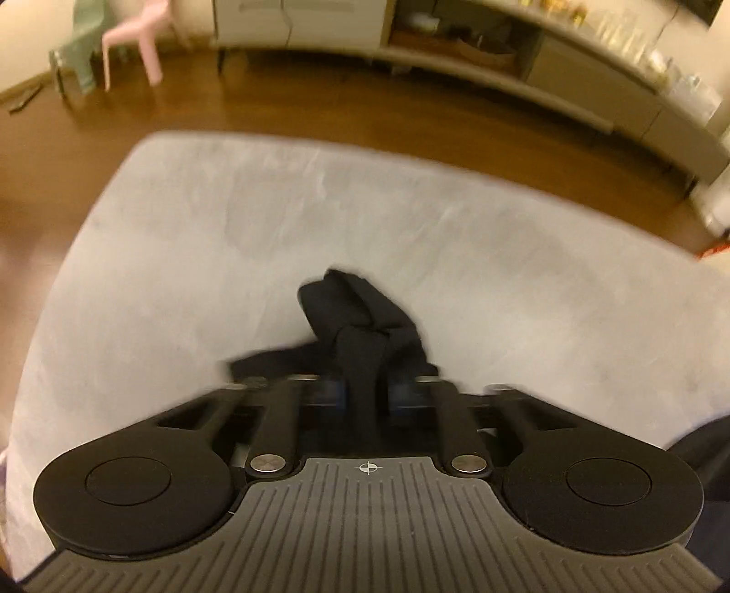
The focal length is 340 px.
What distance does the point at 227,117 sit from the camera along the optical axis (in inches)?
39.24

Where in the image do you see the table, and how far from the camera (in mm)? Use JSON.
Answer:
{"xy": [182, 237], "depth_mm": 216}

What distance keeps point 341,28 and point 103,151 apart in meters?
0.952

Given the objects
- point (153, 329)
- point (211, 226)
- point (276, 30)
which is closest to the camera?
point (153, 329)

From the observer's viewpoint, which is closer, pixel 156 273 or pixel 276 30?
pixel 156 273

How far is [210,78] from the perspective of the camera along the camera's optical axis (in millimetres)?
1122

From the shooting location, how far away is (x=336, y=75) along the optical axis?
115.6 cm

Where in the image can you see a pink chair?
[146, 27]

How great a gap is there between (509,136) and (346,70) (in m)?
0.688

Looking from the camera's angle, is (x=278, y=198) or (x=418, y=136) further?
(x=418, y=136)

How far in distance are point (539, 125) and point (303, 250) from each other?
1325 millimetres

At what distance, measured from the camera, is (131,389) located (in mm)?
164

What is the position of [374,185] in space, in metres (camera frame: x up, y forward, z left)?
(0.079, 0.257, -0.002)

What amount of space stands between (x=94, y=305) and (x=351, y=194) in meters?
0.209

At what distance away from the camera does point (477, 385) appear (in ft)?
0.631

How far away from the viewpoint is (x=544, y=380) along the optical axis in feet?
0.648

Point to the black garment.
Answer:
(360,314)

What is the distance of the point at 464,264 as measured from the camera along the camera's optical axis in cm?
23.2

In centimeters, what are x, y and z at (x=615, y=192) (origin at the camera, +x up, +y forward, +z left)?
(37.1, 104.2, -94.1)

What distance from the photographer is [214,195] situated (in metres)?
0.236
